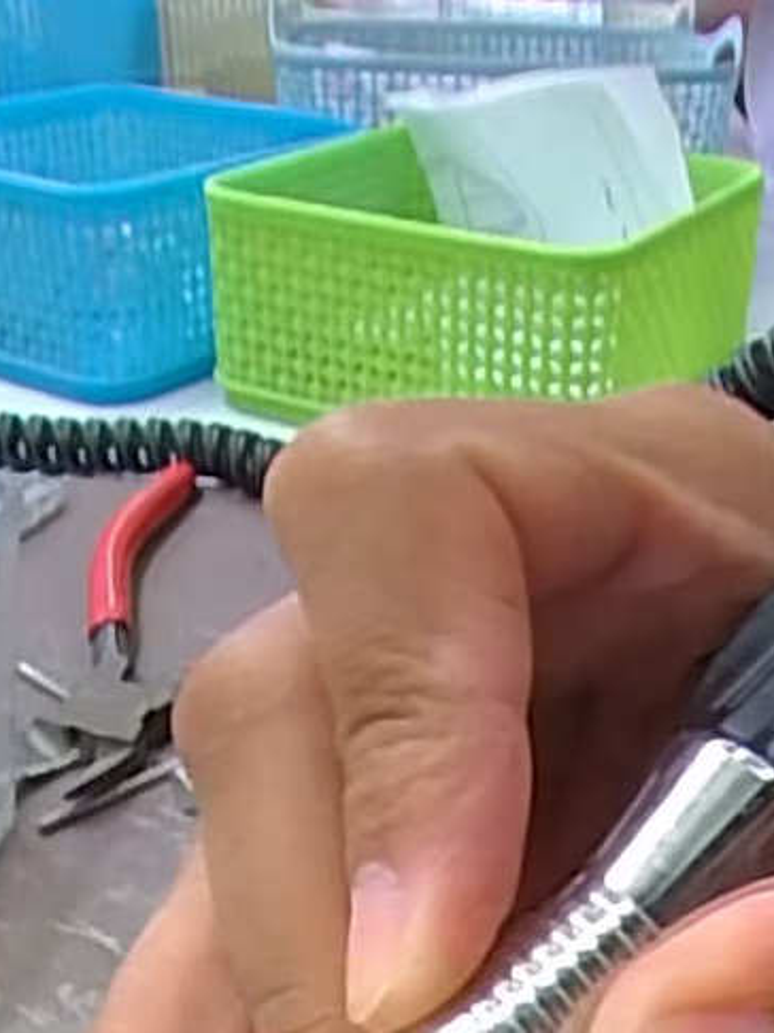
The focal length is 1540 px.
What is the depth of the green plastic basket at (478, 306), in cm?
46.1
